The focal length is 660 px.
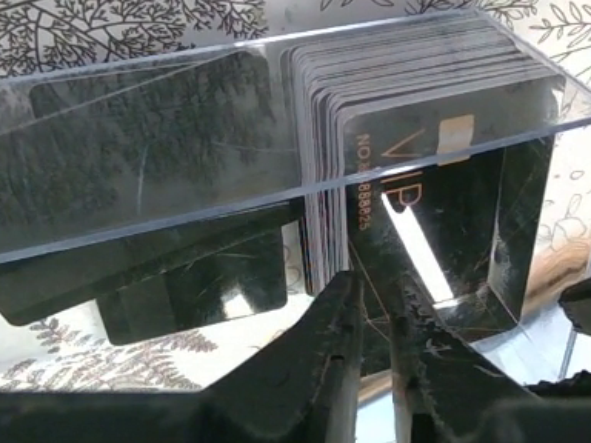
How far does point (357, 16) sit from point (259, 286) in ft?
0.294

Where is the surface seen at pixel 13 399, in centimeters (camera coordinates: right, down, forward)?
(-1.4, 0.9, 3.6)

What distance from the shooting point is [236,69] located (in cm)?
16.2

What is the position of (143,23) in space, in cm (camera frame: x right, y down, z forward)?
(-3.4, -4.5, 15.4)

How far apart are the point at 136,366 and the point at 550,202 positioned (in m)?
0.152

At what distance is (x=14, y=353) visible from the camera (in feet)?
0.670

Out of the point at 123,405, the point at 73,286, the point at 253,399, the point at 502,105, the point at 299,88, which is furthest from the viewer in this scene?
the point at 73,286

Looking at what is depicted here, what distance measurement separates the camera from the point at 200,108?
0.158 metres

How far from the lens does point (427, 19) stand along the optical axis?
168 mm

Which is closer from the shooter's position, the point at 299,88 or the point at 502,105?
the point at 502,105

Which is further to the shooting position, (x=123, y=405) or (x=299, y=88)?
(x=299, y=88)

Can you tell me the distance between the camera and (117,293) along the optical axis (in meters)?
0.195

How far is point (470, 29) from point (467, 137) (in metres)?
0.043

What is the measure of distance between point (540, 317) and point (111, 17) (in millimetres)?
195

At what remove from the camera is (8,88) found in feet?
0.510

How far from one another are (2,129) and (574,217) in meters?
0.189

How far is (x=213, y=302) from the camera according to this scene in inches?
8.23

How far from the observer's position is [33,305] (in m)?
0.190

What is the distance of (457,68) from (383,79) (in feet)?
0.056

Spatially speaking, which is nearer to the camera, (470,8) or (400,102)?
(400,102)

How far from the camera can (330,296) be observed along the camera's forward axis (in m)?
0.125

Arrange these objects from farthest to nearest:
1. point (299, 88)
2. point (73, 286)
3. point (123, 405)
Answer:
point (73, 286) > point (299, 88) > point (123, 405)

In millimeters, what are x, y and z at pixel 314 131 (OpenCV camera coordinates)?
(5, -20, 146)
